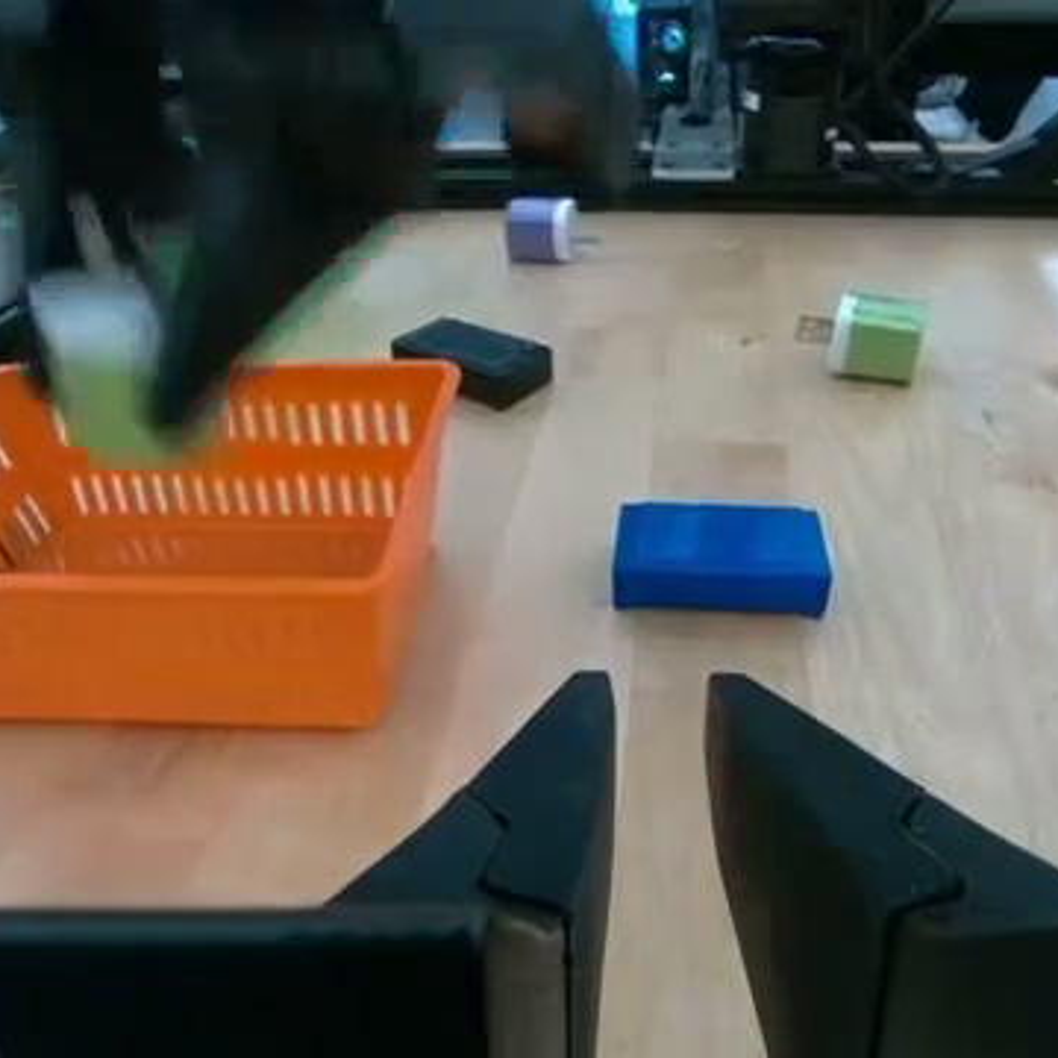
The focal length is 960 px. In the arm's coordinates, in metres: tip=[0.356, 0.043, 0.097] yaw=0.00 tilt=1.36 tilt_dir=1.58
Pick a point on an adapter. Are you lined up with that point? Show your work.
Adapter: pixel (104, 348)
Where the gripper would land, going straight down: below the image
Error right in the image ≈ -0.102 m
Error up in the image ≈ 0.098 m
Image right, in the arm's axes = (cos(yaw), sin(yaw)) = (cos(0.00), sin(0.00)) = (1.000, 0.000)
Image up, in the arm's axes = (-sin(yaw), cos(yaw)) = (0.000, 1.000)
Move = error right × image right + error up × image up = -0.102 × (1.000, 0.000) + 0.098 × (0.000, 1.000) = (-0.102, 0.098) m
New position = tip + move = (0.356, 0.043) + (-0.102, 0.098) = (0.254, 0.141) m
Length of the move = √((-0.102)² + 0.098²) = 0.141 m
Lined up (within 0.02 m)? 0.141 ≥ 0.02, so no
